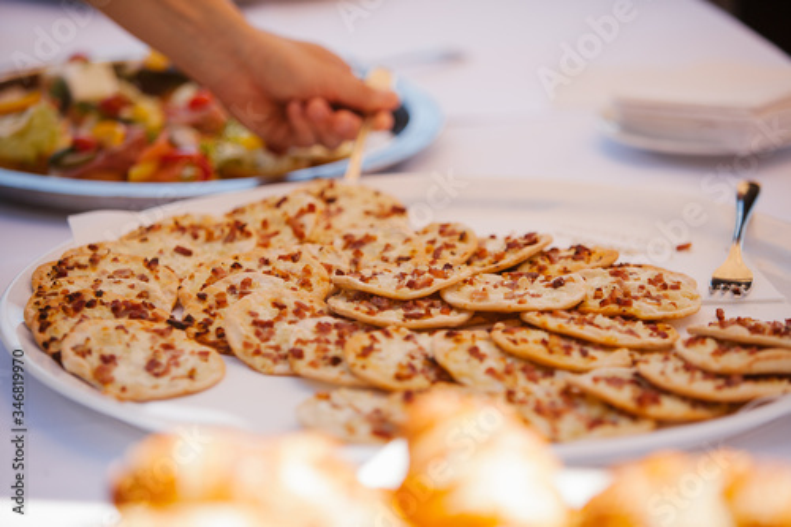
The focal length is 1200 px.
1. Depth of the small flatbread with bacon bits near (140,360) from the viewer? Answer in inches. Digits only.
27.0
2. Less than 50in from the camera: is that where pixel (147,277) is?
Yes
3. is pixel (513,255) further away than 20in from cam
Yes
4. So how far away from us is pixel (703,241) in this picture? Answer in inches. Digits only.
33.7
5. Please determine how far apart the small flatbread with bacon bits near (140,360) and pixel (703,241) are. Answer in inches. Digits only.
16.1
